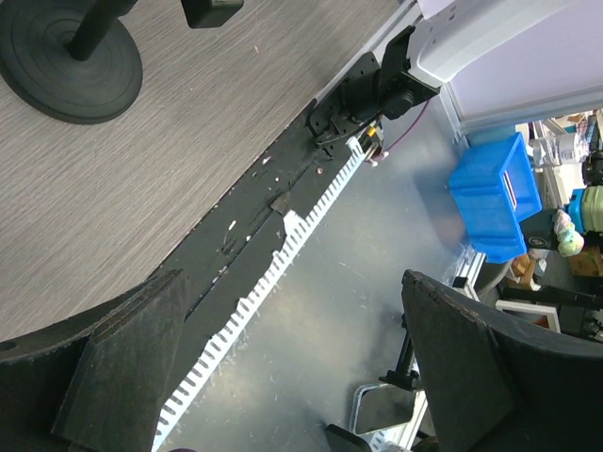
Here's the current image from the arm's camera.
The picture puts pixel column 483, row 44 at a depth of thirty-seven centimetres.
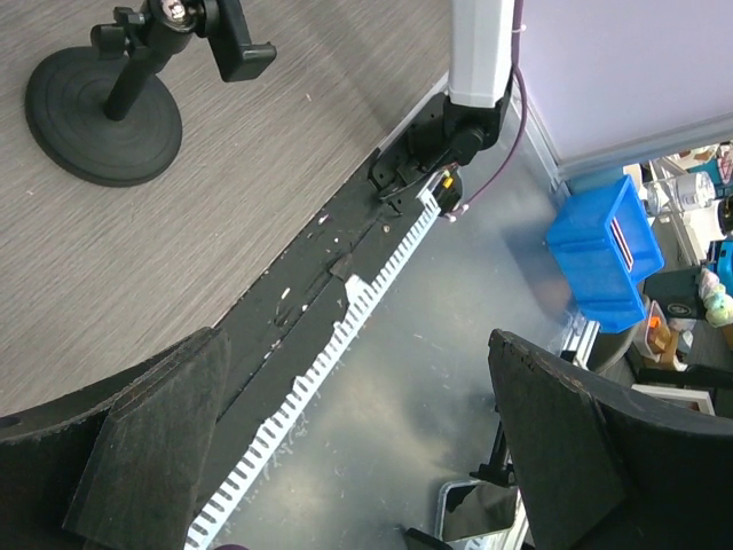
The picture puts pixel column 667, row 423 at a depth of seven centimetres.
